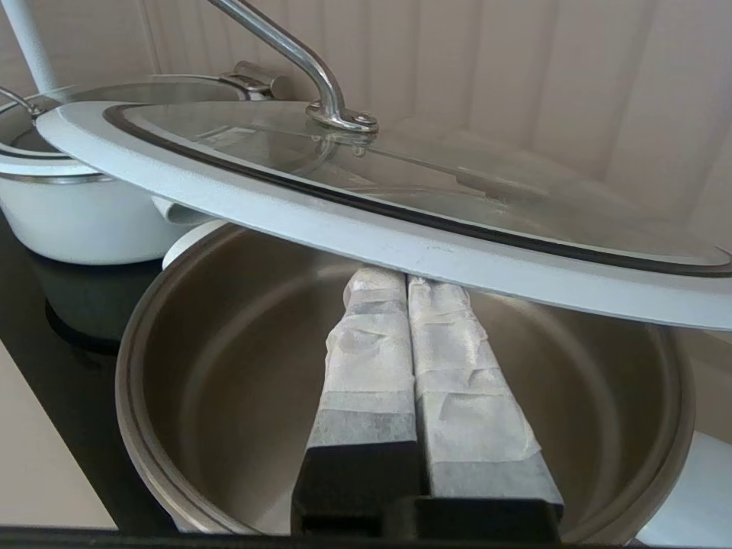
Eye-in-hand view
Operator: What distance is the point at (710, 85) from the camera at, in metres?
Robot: That's 0.354 m.
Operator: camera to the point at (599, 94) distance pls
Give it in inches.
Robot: 16.2 in, roughly.
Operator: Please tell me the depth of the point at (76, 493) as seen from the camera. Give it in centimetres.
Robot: Close to 32.9 cm.
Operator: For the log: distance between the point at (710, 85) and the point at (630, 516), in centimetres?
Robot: Approximately 31.4 cm.
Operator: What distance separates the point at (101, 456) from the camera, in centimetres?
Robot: Estimated at 35.1 cm.
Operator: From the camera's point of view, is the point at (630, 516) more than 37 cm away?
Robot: no
